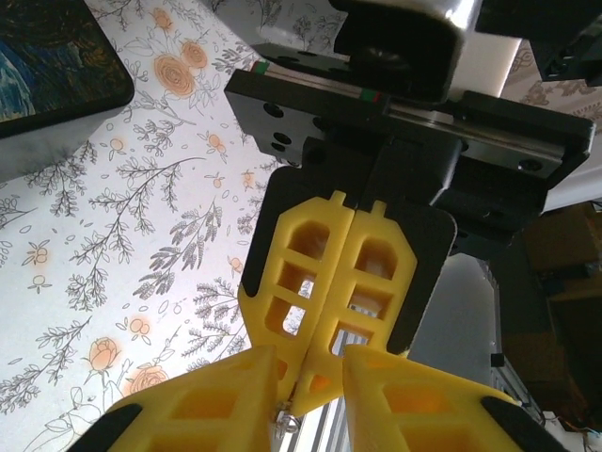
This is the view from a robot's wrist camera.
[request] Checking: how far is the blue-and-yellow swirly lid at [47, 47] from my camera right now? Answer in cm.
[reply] 16.3
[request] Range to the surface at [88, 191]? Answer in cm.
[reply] 24.4
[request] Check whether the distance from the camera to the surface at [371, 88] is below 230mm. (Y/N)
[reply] Y
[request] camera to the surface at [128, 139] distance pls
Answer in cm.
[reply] 27.5
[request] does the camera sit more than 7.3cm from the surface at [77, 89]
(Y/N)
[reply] Y
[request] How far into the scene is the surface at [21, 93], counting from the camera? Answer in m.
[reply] 0.150
